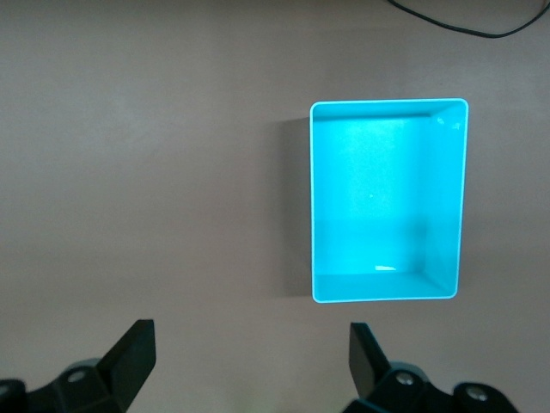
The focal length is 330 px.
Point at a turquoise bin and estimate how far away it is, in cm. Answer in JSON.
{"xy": [388, 158], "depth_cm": 60.7}
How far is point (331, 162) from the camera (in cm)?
60.8
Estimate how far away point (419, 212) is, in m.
0.622
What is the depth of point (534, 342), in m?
0.667
